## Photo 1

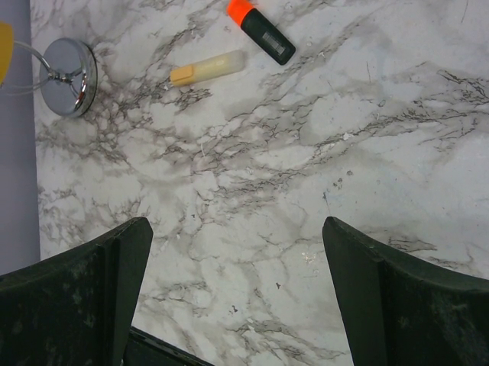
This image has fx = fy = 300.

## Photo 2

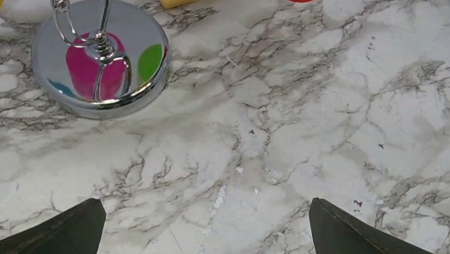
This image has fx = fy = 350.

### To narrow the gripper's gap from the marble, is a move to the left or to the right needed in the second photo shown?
Right.

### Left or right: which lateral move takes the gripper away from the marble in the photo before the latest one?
Left.

